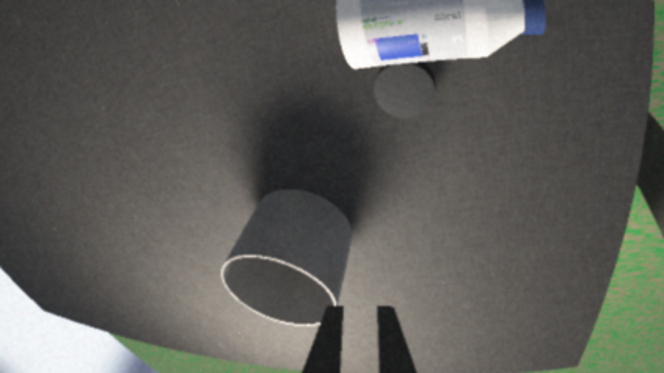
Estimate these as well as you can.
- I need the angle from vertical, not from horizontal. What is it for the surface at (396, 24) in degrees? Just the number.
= 80
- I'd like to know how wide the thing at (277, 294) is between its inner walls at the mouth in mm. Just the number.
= 115
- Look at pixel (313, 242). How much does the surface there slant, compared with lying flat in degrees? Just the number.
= 89
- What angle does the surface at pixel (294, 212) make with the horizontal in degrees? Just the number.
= 87
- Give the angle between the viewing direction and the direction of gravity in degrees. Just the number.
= 43
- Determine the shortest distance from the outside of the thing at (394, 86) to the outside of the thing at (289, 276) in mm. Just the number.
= 128
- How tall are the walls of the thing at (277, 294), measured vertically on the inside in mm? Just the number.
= 89
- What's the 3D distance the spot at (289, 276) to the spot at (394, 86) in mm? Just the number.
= 263
